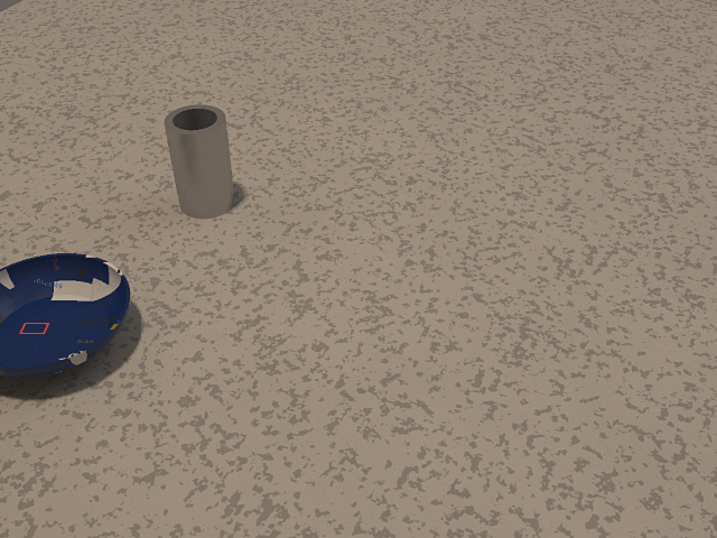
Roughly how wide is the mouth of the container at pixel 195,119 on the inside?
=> around 2.5 centimeters
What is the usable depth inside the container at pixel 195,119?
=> around 5.0 centimeters
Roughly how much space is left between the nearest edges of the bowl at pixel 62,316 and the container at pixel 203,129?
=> around 7.5 centimeters
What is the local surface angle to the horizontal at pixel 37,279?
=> around 50°
